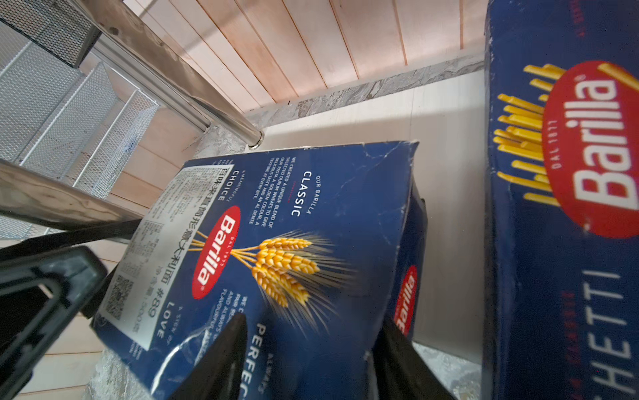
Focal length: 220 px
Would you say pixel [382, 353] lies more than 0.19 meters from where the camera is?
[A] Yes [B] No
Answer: [B]
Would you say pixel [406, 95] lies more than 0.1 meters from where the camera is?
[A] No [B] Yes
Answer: [B]
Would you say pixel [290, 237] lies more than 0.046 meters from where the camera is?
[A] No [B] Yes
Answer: [B]
